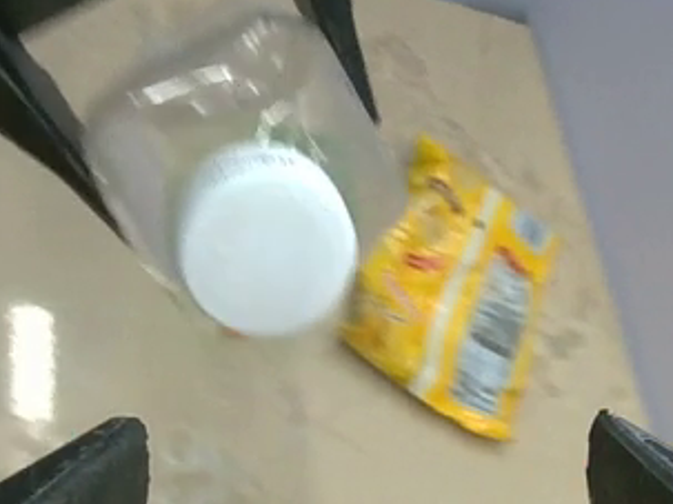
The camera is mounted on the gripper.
Sliding the white cap @ (269, 252) straight sideways in the image until it meets the yellow packet @ (451, 283), which direction would it travel: left or right? right
Does the yellow packet @ (451, 283) miss out on being the more distant of it and the white cap @ (269, 252) from the lens? no
If the yellow packet @ (451, 283) were shoved to the left across the picture, would it head toward the middle or the edge? the middle
